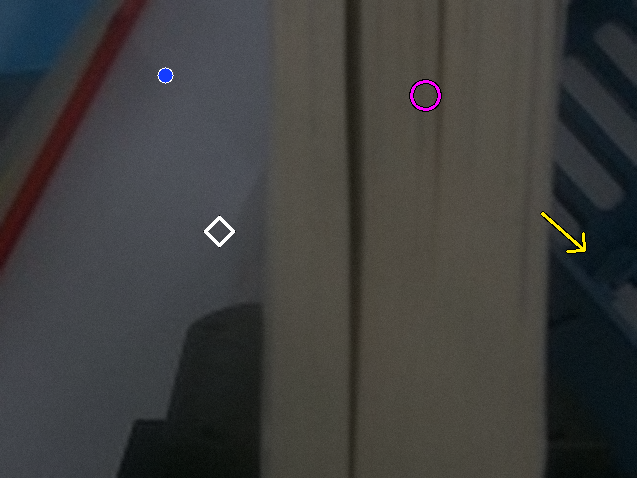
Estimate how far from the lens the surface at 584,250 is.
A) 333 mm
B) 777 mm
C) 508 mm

A

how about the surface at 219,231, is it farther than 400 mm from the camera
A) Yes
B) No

B

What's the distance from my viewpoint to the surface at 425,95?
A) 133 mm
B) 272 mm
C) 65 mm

C

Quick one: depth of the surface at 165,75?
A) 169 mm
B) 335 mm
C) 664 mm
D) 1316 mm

B

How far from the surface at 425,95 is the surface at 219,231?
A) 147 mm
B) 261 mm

B

